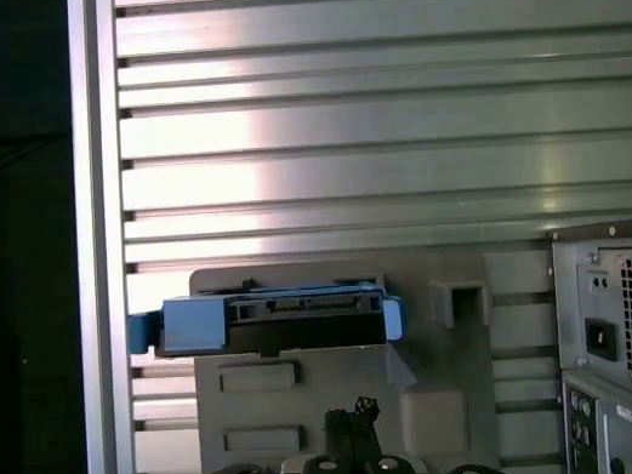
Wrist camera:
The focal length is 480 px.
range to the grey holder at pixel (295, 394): 34.6 centimetres
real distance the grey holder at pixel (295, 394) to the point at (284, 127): 19.8 centimetres
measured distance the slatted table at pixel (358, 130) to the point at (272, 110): 6.7 centimetres
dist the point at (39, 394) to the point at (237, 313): 118.5 centimetres
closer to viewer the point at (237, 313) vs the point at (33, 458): the point at (237, 313)
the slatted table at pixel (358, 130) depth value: 36.3 centimetres
